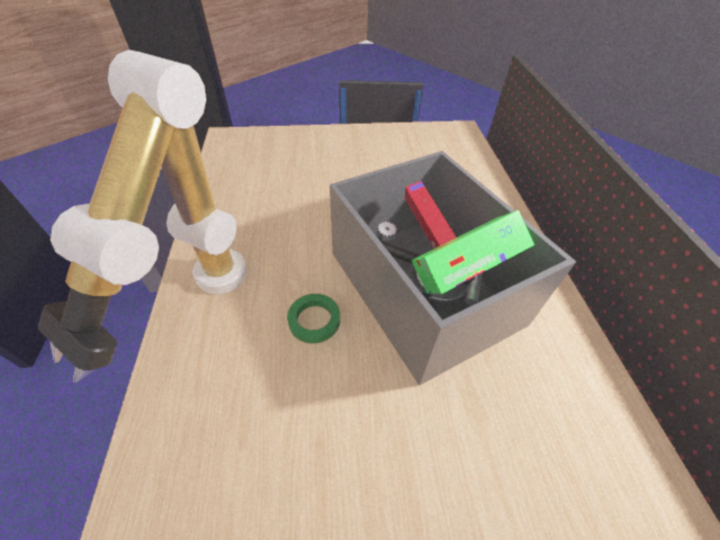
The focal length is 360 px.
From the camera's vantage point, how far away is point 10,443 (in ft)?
4.856

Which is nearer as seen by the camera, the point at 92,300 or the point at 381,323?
the point at 92,300

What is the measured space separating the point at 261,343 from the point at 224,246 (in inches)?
8.72

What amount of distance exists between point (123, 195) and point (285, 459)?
497 mm

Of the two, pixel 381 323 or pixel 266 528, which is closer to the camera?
pixel 266 528

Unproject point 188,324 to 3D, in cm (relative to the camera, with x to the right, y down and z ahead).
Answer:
(-37.7, 12.0, 80.0)

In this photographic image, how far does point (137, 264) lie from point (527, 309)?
2.267 feet

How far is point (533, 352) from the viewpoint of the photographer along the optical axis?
779 mm

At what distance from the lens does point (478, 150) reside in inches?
50.62

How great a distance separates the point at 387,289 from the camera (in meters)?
0.695

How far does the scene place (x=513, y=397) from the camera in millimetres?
714

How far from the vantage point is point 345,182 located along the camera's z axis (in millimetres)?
785

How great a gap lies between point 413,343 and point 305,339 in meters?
0.233

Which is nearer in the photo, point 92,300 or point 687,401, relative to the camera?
point 92,300

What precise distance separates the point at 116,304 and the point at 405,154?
66.82 inches

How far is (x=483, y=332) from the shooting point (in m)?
0.680

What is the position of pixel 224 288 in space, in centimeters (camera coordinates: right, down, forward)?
(-31.3, 4.3, 84.1)

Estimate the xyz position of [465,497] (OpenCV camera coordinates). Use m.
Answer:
(0.174, 0.378, 0.603)

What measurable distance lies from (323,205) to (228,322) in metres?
0.444

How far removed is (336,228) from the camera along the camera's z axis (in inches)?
33.11

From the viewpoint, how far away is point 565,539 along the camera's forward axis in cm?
57.0
